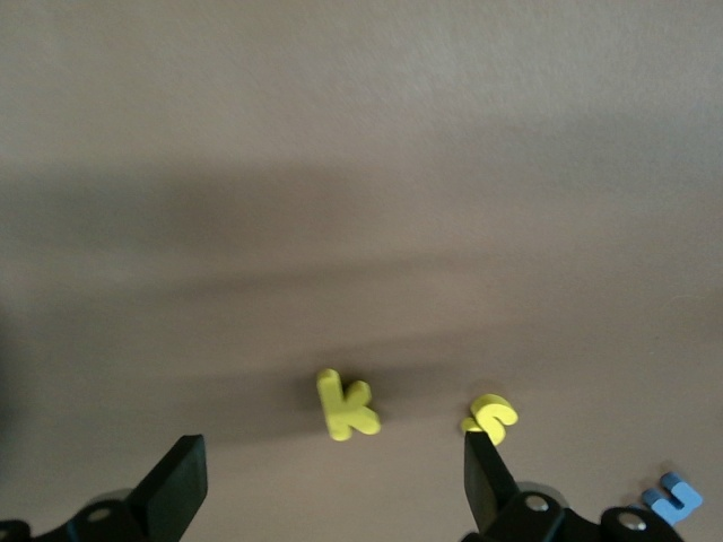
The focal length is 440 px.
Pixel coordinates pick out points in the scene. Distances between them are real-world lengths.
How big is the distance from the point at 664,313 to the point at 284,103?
19.5cm

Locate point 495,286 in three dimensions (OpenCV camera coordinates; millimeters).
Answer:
(57, 4, 191)

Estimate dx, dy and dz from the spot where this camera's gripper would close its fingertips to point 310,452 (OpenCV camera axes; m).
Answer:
(-0.016, 0.021, 0.042)

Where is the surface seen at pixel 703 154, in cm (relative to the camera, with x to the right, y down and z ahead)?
(14.3, -5.2, 18.4)

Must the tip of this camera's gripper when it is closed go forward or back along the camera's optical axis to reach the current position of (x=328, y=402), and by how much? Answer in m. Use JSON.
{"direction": "forward", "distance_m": 0.027}

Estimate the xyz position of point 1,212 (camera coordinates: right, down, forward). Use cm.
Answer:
(-13.4, -2.3, 16.0)

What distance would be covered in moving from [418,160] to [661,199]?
0.358 feet

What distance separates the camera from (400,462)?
0.214 m

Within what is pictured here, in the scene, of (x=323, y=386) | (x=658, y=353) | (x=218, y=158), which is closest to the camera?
(x=218, y=158)

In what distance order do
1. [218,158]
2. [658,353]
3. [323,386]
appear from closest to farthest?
[218,158] → [323,386] → [658,353]

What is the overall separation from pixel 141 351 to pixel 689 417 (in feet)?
0.884

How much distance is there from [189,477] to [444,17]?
0.178m

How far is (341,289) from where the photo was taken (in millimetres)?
184

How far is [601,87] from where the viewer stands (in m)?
0.170

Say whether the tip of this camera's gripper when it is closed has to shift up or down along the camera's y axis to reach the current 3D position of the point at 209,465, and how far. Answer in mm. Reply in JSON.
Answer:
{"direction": "down", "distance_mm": 26}

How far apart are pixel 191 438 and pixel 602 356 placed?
0.603 ft

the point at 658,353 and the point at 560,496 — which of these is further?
the point at 560,496

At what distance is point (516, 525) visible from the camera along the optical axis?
96mm

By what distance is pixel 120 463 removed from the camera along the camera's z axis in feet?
0.647

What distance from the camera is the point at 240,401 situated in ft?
0.637

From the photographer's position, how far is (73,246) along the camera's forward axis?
166mm

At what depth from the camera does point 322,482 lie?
213mm

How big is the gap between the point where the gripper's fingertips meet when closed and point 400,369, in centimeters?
4.7

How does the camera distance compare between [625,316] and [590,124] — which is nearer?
[590,124]

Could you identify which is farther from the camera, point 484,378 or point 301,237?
point 484,378

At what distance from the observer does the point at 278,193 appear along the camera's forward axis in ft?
0.554
